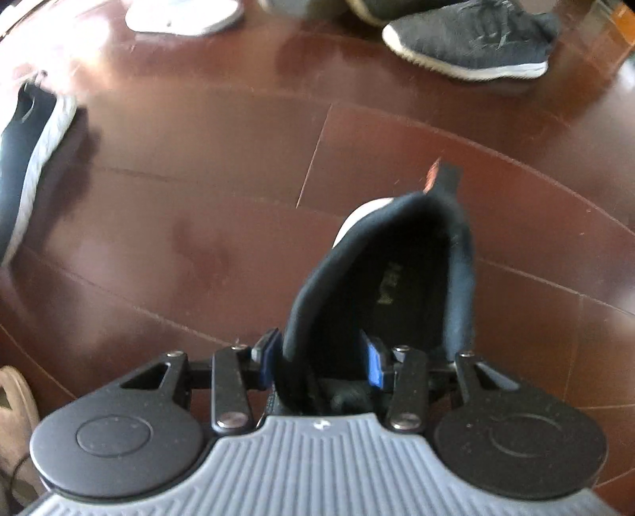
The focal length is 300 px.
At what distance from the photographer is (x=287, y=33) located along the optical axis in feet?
0.861

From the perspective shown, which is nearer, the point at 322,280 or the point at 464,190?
the point at 322,280

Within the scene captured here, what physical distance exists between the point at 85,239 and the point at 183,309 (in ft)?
0.435

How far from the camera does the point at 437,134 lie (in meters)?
0.226

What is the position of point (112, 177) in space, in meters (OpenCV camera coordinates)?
(-0.200, -0.084, 0.222)

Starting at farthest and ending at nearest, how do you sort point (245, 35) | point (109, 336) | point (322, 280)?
1. point (245, 35)
2. point (109, 336)
3. point (322, 280)

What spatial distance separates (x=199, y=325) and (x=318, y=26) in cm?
34.4

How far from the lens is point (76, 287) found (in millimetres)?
199

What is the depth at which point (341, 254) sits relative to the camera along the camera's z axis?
110mm

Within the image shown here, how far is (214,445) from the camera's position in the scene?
0.163 ft

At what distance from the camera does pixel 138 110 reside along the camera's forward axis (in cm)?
24.1

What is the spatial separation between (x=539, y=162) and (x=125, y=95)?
1.524 ft

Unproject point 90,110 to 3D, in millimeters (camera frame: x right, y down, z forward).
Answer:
(-292, -195, 248)

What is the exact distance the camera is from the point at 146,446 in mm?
43

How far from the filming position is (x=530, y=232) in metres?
0.206

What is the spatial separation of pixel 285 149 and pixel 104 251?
179 mm

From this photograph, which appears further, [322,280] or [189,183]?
[189,183]
